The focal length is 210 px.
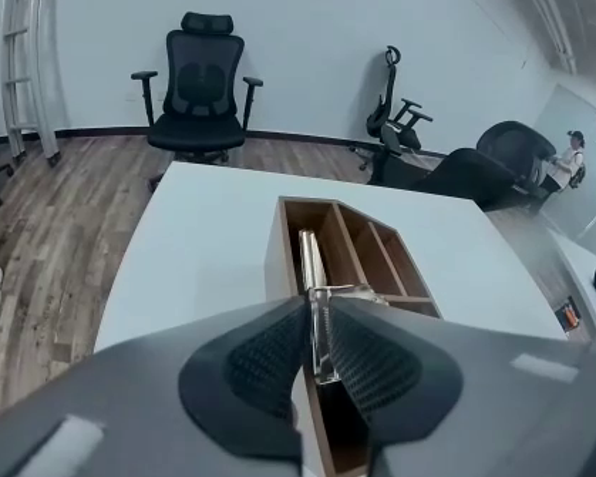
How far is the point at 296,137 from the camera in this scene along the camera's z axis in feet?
19.29

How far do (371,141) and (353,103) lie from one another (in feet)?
4.80

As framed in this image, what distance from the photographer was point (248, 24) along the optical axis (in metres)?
3.50

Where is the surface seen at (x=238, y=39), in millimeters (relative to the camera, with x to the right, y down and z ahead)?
(-1312, -3922, 3165)

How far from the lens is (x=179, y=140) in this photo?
2.96 meters

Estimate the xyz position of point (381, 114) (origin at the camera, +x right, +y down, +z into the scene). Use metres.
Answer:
(2.358, -3.465, 5.135)

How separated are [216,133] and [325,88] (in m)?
3.75

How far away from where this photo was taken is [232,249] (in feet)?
3.22

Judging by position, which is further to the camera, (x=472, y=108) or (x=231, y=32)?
(x=472, y=108)

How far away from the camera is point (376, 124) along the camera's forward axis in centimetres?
527.0

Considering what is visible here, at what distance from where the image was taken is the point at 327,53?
436.8cm

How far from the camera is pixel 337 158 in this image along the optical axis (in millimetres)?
5628

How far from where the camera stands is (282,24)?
142.96 inches

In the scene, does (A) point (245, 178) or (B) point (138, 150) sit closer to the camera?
(A) point (245, 178)

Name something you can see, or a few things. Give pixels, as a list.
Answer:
- container [403,269]

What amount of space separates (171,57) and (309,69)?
11.252 feet

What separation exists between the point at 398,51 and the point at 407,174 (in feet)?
16.02

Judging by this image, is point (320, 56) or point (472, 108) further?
point (472, 108)
